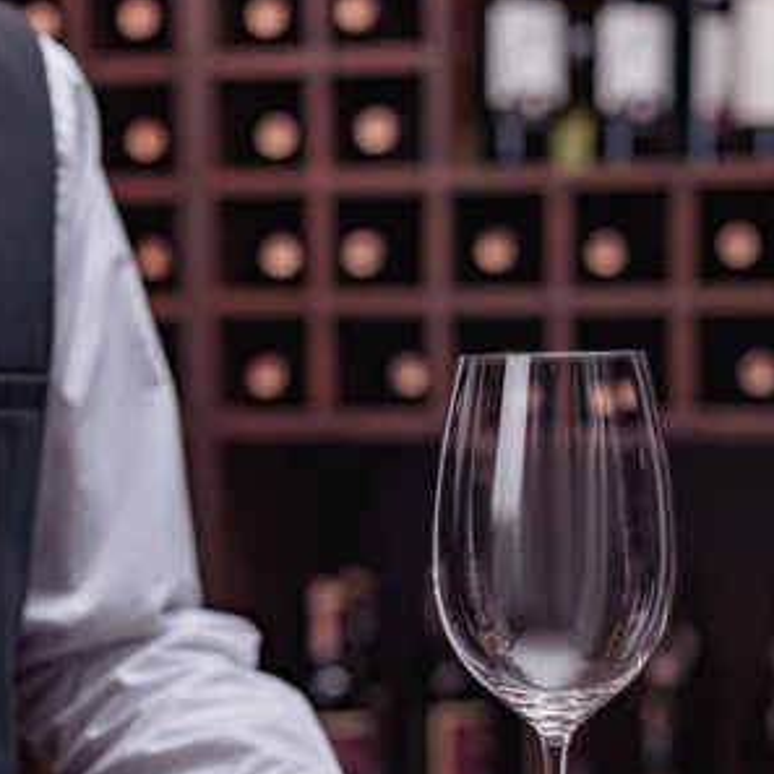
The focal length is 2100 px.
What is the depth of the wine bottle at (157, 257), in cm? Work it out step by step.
Endpoints: (155, 234), (155, 286)
True span: about 5.4 cm
Span in the image = 286 - 234 = 52 px
Depth = focal length * true span / span in the image = 2100 * 5.4 / 52 = 218.1 cm
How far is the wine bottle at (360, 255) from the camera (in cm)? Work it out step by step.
Endpoints: (363, 227), (363, 282)
True span: about 5.6 cm
Span in the image = 282 - 227 = 55 px
Depth = focal length * true span / span in the image = 2100 * 5.6 / 55 = 213.8 cm
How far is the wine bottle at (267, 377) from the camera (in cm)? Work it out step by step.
Endpoints: (267, 350), (267, 404)
True span: about 5.6 cm
Span in the image = 404 - 350 = 54 px
Depth = focal length * true span / span in the image = 2100 * 5.6 / 54 = 217.8 cm
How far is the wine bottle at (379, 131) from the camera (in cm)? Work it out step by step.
Endpoints: (376, 104), (376, 158)
True span: about 5.5 cm
Span in the image = 158 - 104 = 54 px
Depth = focal length * true span / span in the image = 2100 * 5.5 / 54 = 213.9 cm
